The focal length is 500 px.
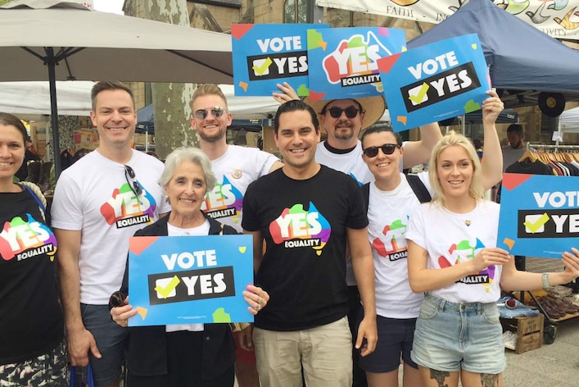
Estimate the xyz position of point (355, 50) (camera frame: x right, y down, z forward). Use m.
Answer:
(0.40, -0.86, 3.03)

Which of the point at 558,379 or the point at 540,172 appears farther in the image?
the point at 540,172

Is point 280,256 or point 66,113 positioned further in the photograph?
point 66,113

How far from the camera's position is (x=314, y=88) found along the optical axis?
10.0ft

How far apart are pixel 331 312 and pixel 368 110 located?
175 centimetres

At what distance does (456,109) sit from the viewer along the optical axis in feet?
8.97

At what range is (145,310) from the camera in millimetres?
2074

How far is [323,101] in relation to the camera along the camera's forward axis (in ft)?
10.7

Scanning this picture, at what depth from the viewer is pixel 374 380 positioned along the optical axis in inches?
102

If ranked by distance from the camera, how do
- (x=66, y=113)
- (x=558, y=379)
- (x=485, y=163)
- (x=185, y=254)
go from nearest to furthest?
1. (x=185, y=254)
2. (x=485, y=163)
3. (x=558, y=379)
4. (x=66, y=113)

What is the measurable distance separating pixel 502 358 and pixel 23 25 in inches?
122

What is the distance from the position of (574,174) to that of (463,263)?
483cm

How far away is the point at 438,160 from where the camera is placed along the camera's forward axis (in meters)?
2.41

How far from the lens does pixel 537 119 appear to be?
705 inches

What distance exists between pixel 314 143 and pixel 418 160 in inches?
40.8

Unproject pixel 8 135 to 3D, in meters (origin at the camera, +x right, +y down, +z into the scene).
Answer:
(-1.24, -0.25, 2.17)

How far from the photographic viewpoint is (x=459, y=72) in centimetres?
274

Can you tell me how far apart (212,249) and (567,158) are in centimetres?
576

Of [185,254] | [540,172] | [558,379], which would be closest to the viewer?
[185,254]

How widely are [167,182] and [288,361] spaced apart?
41.3 inches

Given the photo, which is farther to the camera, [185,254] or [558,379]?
[558,379]

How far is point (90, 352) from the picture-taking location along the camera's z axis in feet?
7.97

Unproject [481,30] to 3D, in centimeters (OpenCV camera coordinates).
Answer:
(186, -157, 488)
